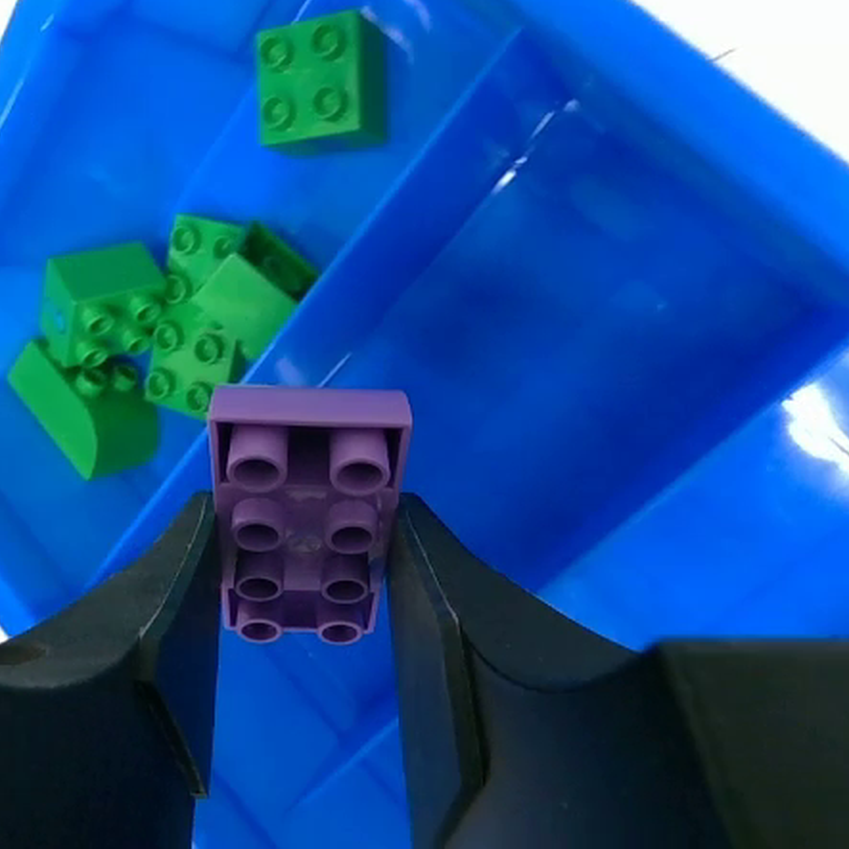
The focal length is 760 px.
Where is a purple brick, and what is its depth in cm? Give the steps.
Pixel: (307, 514)
Opposite edges: (215, 514), (395, 514)
Size in pixels = 395 - 215 = 180 px
Real size: about 3.1 cm
Distance = focal length * real size / size in pixels = 760 * 3.1 / 180 = 13.1 cm
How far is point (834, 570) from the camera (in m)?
0.180
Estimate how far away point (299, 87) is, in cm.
20.7
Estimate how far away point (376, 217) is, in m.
0.164
